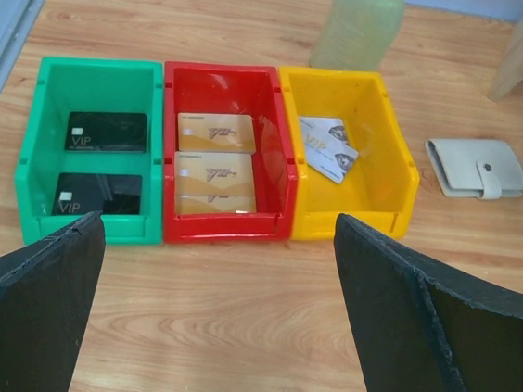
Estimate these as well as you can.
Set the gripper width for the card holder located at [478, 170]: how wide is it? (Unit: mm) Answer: approximately 107 millimetres
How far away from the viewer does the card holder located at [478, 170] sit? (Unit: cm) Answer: approximately 46.8 centimetres
